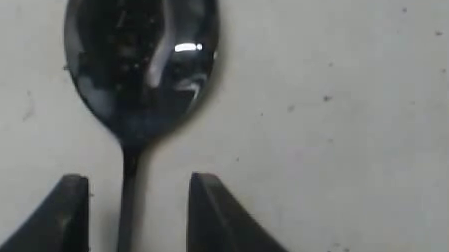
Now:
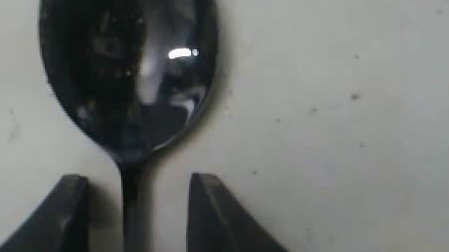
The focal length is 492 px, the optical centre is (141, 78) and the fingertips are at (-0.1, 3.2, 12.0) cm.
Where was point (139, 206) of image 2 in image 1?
[136, 183]
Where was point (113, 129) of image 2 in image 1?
[120, 113]
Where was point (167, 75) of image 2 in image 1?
[173, 65]
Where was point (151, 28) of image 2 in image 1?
[160, 27]
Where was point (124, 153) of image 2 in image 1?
[127, 136]
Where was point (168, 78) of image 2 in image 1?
[174, 67]
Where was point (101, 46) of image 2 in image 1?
[116, 40]
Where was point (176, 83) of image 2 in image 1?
[181, 71]
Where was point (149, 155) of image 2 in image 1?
[150, 137]
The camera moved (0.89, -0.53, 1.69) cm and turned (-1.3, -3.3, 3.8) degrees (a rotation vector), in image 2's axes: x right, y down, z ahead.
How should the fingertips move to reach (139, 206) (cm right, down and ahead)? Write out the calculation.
Match in image 1: (136, 183)
Lens distortion: small
With the camera's turn undone = (136, 183) rotated by (1.3, 3.3, -3.8) degrees = (171, 171)
Disparity in y = 171 - 206 = -35 px
Pixels from centre = 171 - 78 = 93 px
Depth = (focal length * move down - pixels from centre * move ahead) / disparity = (492 * (-0.53) - 93 * 1.69) / (-35) = (-260.76 - 157.17) / (-35) = -417.93 / (-35) = 11.9 cm
Right of the camera = (x - centre x) * depth / focal length = (139 - 141) * 11.9 / 492 = 0.0 cm
Down from the camera = (y - centre y) * depth / focal length = (206 - 78) * 11.9 / 492 = 3.1 cm
From the fingertips = (right, down, depth) - fingertips = (0.0, 3.1, 11.9) - (-0.1, 3.2, 12.0) = (0.1, -0.1, -0.1) cm
Between the fingers? yes
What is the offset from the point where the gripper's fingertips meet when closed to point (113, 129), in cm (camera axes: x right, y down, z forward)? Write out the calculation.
Match in image 1: (120, 113)
Lens distortion: small
With the camera's turn undone = (120, 113) rotated by (1.3, 3.3, -3.8) degrees = (150, 102)
Disparity in x = 150 - 113 = 37 px
Pixels from centre = 150 - 141 = 9 px
Depth = (focal length * move right - pixels from centre * move ahead) / disparity = (492 * 0.89 - 9 * 1.69) / 37 = (437.88 - 15.21) / 37 = 422.67 / 37 = 11.4 cm
Right of the camera = (x - centre x) * depth / focal length = (113 - 141) * 11.4 / 492 = -0.6 cm
Down from the camera = (y - centre y) * depth / focal length = (129 - 78) * 11.4 / 492 = 1.2 cm
From the fingertips = (right, down, depth) - fingertips = (-0.6, 1.2, 11.4) - (-0.1, 3.2, 12.0) = (-0.5, -2.0, -0.6) cm
Between the fingers? no
